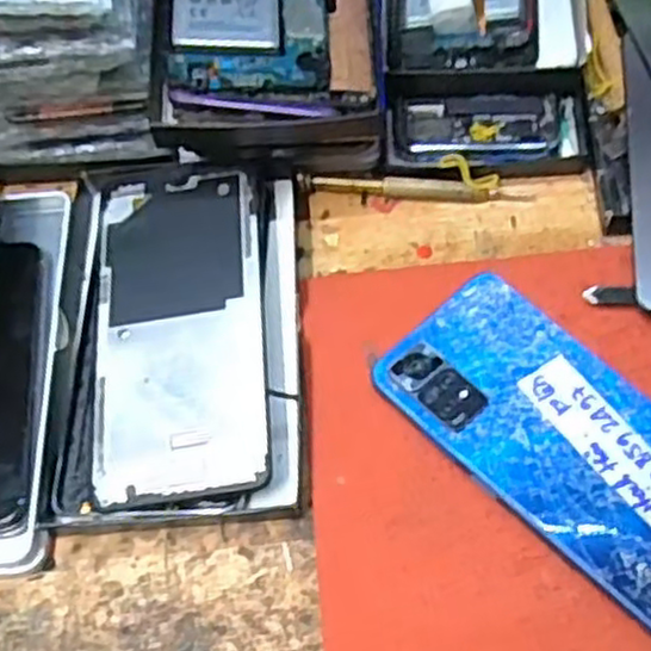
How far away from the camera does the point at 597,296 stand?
36.6cm

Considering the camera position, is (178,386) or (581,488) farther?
(178,386)

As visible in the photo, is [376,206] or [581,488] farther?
[376,206]

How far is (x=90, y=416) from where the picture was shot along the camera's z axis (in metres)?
0.361

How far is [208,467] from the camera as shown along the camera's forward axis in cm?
33.7

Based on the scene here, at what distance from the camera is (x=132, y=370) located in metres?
0.366

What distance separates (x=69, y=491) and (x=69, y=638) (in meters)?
0.058

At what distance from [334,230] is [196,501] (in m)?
0.147

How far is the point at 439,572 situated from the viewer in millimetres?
315

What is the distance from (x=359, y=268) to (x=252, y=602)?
16.0cm

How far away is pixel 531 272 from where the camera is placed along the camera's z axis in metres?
0.386

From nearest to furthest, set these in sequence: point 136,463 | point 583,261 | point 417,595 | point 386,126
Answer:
point 417,595
point 136,463
point 583,261
point 386,126

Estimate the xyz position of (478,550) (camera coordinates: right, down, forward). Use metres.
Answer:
(0.059, 0.087, 0.318)

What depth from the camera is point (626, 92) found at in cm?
40.8

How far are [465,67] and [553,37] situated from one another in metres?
0.047

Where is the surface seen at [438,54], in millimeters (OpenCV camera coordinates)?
(55, -129, 417)

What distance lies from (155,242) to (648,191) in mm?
224

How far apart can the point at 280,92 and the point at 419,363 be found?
12.8 centimetres

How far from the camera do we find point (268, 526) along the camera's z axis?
0.338 meters

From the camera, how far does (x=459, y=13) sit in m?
0.405

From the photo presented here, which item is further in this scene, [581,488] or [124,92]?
[124,92]

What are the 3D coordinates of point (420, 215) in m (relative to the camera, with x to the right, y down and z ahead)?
(0.046, -0.052, 0.410)

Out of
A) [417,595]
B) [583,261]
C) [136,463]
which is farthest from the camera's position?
[583,261]
